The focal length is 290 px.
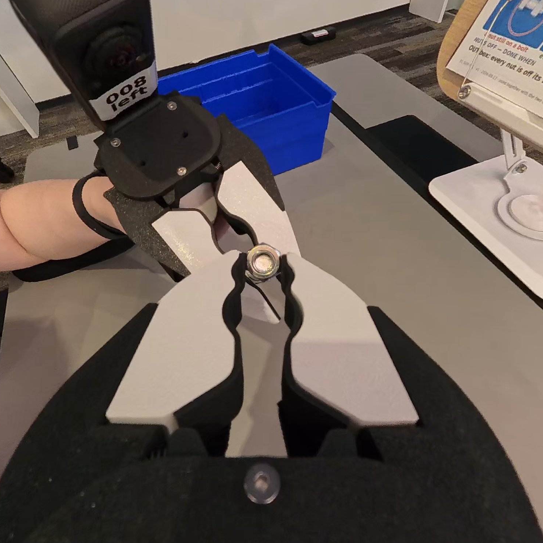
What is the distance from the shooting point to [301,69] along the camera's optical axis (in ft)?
1.49

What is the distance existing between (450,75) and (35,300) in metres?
0.57

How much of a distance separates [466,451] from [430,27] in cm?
356.1

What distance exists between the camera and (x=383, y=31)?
2642 mm

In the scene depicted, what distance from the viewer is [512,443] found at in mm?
252

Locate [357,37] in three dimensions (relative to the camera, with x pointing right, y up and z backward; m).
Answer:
(0.736, 2.014, -2.613)

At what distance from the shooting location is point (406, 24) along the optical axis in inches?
105.52

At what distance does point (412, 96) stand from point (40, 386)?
739 millimetres

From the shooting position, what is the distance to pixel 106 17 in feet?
0.34

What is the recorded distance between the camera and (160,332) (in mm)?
82

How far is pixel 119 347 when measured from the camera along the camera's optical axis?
76 mm

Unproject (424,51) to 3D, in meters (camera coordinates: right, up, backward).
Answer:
(1.176, 1.689, -2.344)

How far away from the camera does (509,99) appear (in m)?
0.29

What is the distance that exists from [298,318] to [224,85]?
560 mm

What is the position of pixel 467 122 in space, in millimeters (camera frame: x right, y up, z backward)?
(329, 250, -513)

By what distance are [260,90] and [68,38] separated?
0.52 metres

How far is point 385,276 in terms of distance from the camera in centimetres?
35.6

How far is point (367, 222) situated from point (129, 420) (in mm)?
394
